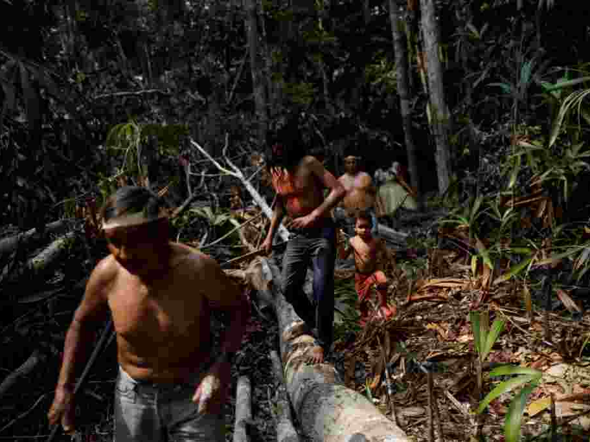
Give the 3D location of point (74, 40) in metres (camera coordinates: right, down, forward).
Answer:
(-5.20, -4.27, 12.91)

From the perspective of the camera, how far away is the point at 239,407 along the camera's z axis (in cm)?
368

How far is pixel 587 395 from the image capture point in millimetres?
3367

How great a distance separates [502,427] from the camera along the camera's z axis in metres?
3.26

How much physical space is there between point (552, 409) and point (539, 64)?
4.66m

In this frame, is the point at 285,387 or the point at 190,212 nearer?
the point at 285,387

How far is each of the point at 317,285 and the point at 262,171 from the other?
4371 mm

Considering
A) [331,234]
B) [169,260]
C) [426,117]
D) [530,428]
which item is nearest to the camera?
[169,260]

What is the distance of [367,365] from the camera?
180 inches

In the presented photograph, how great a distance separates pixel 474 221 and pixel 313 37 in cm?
855

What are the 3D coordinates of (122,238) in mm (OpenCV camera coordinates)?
(-575, 58, 1819)

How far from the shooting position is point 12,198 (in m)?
4.33

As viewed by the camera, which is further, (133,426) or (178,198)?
(178,198)

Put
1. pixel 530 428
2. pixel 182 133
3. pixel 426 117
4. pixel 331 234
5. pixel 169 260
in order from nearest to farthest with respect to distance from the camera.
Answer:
pixel 169 260 → pixel 530 428 → pixel 331 234 → pixel 182 133 → pixel 426 117

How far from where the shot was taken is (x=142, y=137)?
7.28 metres

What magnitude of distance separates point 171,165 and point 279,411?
595cm

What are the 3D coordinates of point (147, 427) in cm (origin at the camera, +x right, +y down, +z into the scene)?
(-55, 77, 205)

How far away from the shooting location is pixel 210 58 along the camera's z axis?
1536cm

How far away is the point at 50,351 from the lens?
3.80 meters

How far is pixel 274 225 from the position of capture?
4.40 meters

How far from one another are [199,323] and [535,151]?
4.31 meters

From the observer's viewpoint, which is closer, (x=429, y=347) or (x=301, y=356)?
(x=301, y=356)

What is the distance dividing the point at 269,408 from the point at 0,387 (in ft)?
6.37
